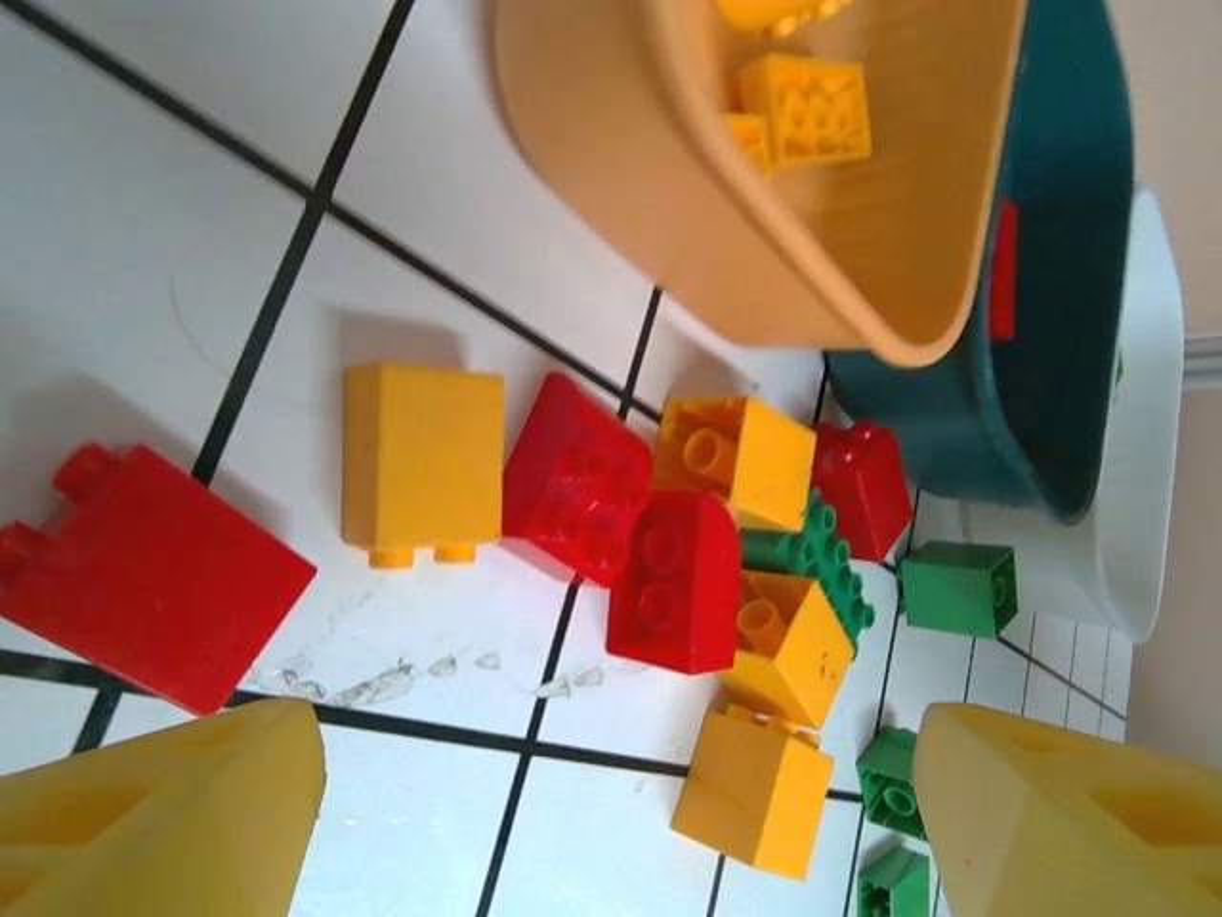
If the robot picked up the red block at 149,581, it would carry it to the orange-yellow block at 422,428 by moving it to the right in the frame.
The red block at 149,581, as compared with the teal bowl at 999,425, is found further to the left in the image.
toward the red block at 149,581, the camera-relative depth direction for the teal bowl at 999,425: closer
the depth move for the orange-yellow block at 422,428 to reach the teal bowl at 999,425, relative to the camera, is farther
